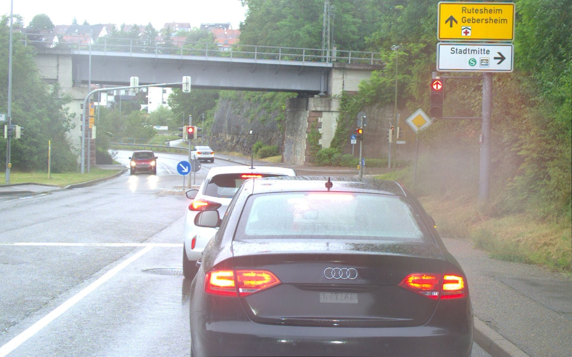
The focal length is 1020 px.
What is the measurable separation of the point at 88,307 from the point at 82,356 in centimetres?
249

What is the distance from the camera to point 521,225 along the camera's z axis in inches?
753

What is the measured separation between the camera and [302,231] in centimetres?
579

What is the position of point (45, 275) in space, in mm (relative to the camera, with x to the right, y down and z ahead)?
(-3058, 1286, 13058)

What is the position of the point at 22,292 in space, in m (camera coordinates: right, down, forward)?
(-2.92, 1.31, 11.40)

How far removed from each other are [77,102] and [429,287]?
73.1 meters

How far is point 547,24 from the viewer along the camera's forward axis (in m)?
24.3

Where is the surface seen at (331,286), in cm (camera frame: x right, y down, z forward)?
(26, 62, 569)

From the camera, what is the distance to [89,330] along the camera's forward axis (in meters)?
8.95

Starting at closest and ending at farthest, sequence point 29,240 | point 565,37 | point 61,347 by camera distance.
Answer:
point 61,347 < point 29,240 < point 565,37

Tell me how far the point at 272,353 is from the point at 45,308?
506 cm

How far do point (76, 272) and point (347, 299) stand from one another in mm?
8426

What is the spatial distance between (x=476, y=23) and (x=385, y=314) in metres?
16.4

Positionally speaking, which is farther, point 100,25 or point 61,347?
point 100,25

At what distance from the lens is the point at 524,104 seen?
75.4 ft

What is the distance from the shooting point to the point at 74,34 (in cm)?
7589

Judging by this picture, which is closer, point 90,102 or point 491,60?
point 491,60

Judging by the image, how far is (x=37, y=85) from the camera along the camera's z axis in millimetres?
66589

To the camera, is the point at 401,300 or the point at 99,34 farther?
the point at 99,34

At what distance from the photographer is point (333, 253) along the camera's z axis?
18.8 feet

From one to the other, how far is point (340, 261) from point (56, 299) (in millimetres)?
6001

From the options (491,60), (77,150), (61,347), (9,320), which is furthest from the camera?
(77,150)

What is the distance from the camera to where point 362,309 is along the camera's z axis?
5.68 metres
